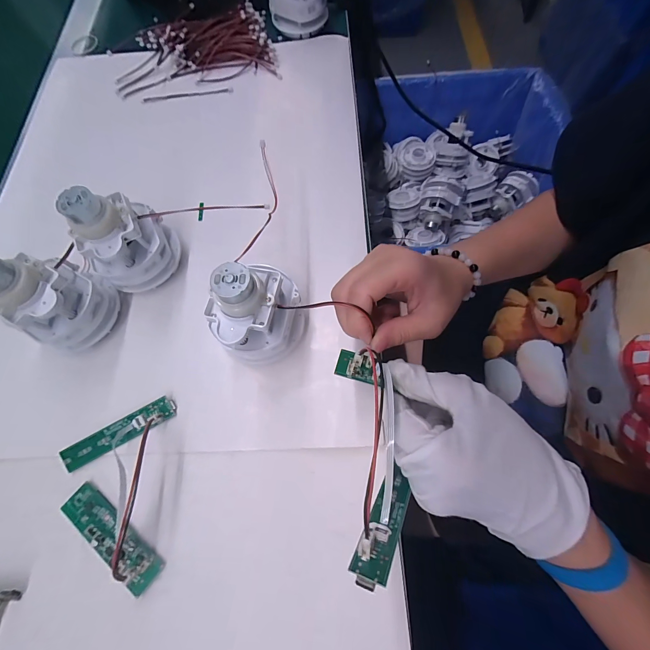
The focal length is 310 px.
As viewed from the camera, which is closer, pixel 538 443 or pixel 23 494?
pixel 538 443

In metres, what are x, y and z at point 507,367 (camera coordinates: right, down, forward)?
(0.200, 0.047, 0.336)

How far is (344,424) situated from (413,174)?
1.935ft

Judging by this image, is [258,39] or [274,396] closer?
[274,396]

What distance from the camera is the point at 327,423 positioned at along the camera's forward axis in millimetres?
229

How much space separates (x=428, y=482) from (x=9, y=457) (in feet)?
0.987

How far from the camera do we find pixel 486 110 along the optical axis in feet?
2.155

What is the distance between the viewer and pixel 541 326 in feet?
1.095

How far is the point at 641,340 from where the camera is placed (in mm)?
208

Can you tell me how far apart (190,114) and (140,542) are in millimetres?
429

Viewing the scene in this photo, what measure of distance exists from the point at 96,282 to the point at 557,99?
1378mm

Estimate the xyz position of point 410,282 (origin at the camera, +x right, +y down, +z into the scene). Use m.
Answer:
(0.052, -0.026, 0.189)

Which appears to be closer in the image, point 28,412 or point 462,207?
point 28,412

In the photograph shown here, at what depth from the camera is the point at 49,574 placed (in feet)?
0.693

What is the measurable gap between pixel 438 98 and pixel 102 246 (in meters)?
0.702

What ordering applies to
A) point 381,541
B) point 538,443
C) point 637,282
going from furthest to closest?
point 637,282 > point 538,443 > point 381,541

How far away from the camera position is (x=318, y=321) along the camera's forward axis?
26.0 cm

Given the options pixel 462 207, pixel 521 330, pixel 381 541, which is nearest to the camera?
pixel 381 541

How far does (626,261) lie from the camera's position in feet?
0.730

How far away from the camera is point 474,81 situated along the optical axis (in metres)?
0.619

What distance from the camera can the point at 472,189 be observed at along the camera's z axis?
611 mm

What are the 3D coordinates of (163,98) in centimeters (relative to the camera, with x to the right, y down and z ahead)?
(-18.9, -26.6, 36.2)

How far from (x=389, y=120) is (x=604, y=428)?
68.7 centimetres
